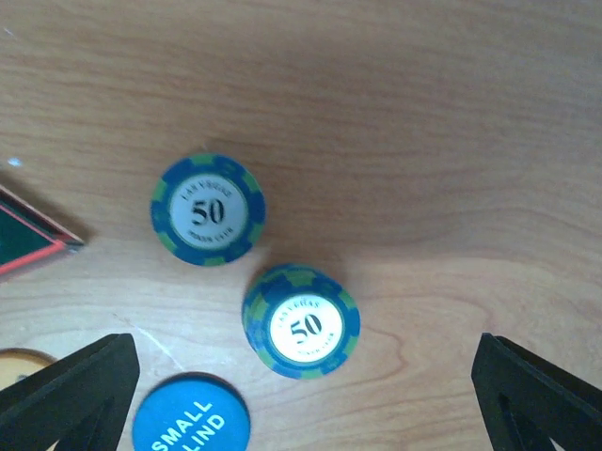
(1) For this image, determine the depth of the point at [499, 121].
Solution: 149 millimetres.
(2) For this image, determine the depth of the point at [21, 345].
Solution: 143 millimetres.
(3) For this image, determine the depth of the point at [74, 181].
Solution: 136 millimetres.
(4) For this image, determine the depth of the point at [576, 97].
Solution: 151 millimetres.
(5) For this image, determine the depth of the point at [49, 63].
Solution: 129 millimetres.
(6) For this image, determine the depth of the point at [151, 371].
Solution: 150 millimetres.
